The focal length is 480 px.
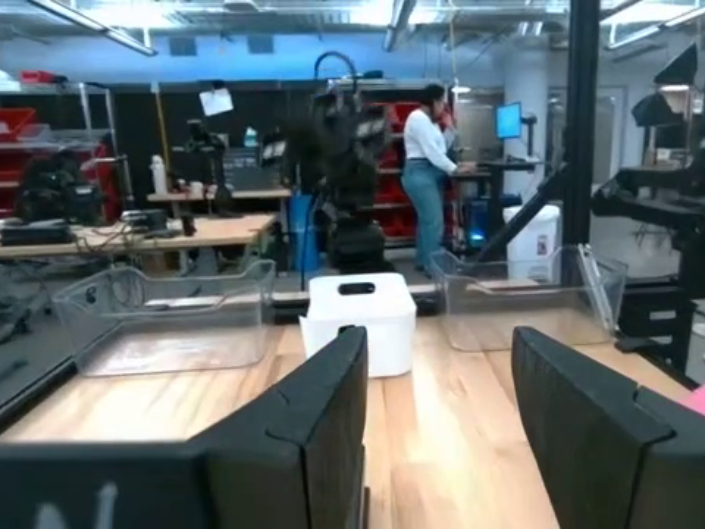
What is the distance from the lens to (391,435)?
45.2cm

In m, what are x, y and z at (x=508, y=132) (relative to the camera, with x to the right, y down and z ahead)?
(1.474, -1.236, 4.350)

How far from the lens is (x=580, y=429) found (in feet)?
0.234

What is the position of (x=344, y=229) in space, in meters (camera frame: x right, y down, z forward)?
(-0.010, -0.052, 0.732)

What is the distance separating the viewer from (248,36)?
500.6 cm

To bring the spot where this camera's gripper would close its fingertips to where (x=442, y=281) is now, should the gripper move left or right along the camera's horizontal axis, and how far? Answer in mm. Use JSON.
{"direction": "right", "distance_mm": 101}

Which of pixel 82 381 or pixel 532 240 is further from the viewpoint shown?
pixel 532 240

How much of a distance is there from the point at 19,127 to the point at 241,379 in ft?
14.772

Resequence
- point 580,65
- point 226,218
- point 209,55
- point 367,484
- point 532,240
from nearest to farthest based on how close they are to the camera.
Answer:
point 367,484 < point 580,65 < point 532,240 < point 226,218 < point 209,55

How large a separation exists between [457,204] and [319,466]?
14.169 ft

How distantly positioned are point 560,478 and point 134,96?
5.189 metres

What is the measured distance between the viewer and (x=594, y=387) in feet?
0.233

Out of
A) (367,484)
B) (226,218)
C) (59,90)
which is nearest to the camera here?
(367,484)

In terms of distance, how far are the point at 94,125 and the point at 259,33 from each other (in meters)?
1.830

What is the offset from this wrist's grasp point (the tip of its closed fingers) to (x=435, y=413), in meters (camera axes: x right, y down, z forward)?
(0.065, 0.134, 0.375)

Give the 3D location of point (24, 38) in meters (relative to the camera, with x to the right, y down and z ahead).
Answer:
(-3.133, -2.166, 4.894)

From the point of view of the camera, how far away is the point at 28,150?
400.1 cm

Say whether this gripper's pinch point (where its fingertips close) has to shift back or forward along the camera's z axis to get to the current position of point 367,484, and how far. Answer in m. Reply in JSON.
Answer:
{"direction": "forward", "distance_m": 0.279}

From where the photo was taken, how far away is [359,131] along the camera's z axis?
1.932ft

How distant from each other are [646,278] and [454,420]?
579mm

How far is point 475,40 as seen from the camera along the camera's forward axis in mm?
4850

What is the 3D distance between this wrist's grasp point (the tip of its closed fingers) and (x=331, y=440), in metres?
0.045

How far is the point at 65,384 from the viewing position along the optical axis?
61.6 centimetres

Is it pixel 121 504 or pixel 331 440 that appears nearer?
pixel 121 504

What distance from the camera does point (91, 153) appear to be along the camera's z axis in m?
4.380

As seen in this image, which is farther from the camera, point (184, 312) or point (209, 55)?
point (209, 55)

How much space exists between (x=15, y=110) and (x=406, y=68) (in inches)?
138.11
